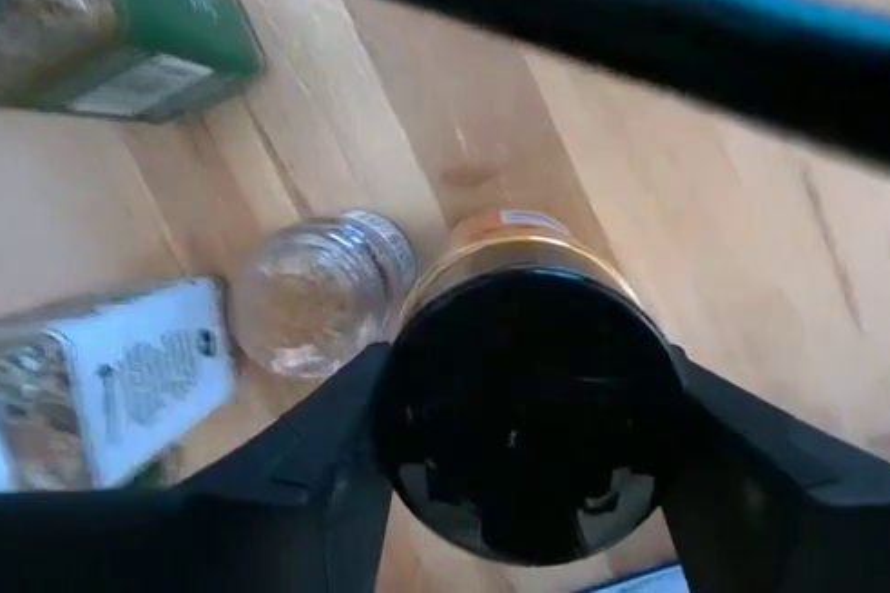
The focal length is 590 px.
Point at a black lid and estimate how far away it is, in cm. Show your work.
Position in the image: (528, 418)
Edges: (389, 362), (666, 465)
Apparent span = √((666 - 389)² + (465 - 362)²) = 296 px
Actual span ≈ 4.1 cm
Distance from the camera = focal length × actual span / apparent span = 590 × 4.1 / 296 = 8.2 cm
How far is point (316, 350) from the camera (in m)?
0.14
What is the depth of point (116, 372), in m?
0.14
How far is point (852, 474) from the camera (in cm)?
6.1
